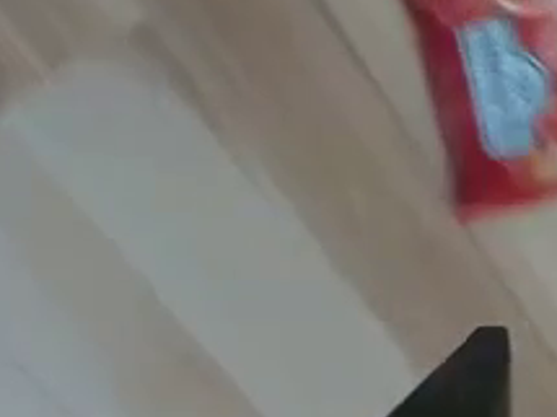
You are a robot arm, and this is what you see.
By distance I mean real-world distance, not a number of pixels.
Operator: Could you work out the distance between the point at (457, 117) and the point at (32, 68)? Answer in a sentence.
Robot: Going straight from the point at (457, 117) to the point at (32, 68) covers 9.8cm.
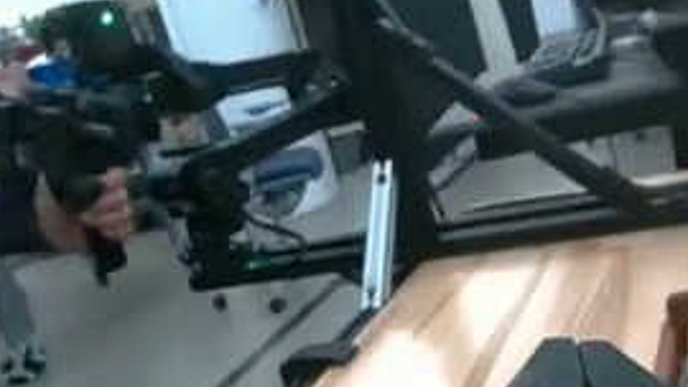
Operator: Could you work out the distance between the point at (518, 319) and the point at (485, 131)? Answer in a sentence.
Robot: Going straight from the point at (518, 319) to the point at (485, 131) covers 54.0cm.
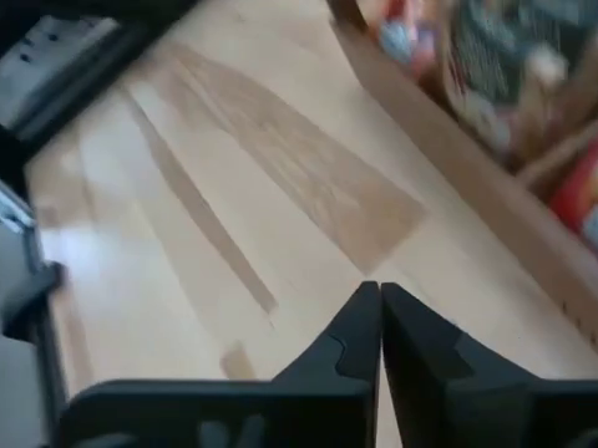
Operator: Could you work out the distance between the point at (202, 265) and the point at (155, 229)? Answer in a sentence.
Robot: Going straight from the point at (202, 265) to the point at (155, 229) covers 6.5cm.
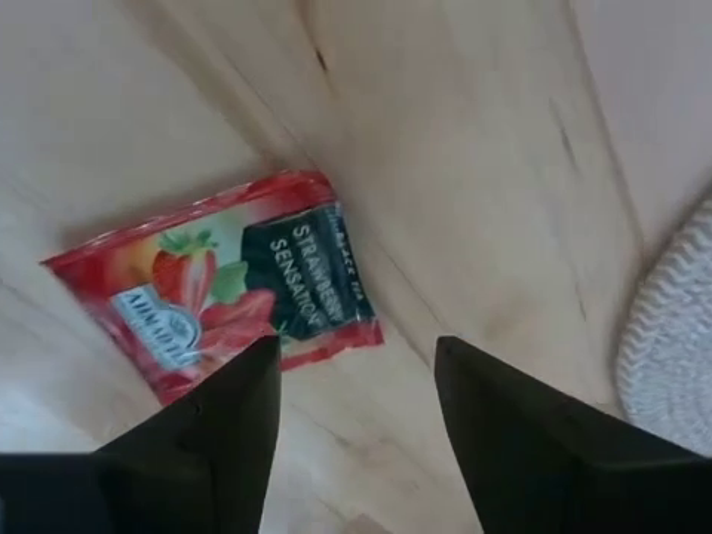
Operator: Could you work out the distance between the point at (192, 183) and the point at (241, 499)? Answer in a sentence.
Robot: Going straight from the point at (192, 183) to the point at (241, 499) covers 7.4cm.
